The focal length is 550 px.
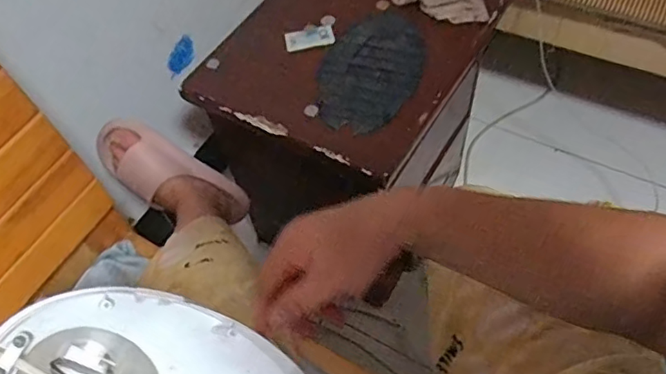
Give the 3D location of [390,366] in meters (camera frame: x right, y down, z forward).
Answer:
(0.067, 0.210, 0.630)

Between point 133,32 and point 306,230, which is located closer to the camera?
point 306,230

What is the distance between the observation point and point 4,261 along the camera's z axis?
57.7 cm

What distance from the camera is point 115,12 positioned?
851 mm

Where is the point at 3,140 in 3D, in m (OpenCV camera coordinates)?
(-0.322, -0.045, 0.535)

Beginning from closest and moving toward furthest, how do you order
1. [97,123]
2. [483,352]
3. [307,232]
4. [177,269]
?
1. [307,232]
2. [483,352]
3. [177,269]
4. [97,123]

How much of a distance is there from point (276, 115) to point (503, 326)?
372mm

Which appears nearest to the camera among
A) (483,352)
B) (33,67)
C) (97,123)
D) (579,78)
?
(483,352)

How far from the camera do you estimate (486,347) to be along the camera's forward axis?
52.6cm

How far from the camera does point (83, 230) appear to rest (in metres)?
0.680

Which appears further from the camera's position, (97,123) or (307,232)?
(97,123)

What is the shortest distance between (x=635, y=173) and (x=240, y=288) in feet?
2.978

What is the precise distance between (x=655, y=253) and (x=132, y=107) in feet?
2.668

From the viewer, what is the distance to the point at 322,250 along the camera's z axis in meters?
0.354

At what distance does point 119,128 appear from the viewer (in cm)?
78.0

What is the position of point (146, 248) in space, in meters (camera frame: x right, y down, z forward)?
(-0.255, 0.084, 0.747)

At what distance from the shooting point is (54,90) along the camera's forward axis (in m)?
0.820

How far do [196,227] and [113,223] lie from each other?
0.135m

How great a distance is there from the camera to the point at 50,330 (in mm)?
310

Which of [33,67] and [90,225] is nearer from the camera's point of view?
[90,225]

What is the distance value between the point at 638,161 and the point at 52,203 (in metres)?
1.062

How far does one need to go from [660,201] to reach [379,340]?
0.784 metres

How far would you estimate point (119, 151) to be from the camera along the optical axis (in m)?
0.787
